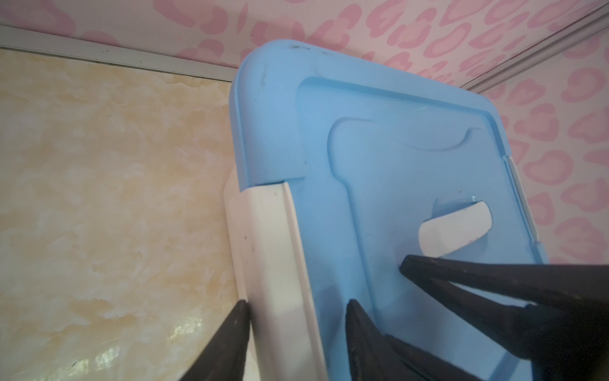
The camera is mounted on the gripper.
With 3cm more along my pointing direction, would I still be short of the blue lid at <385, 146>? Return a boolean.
True
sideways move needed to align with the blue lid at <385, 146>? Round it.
Right by 6cm.
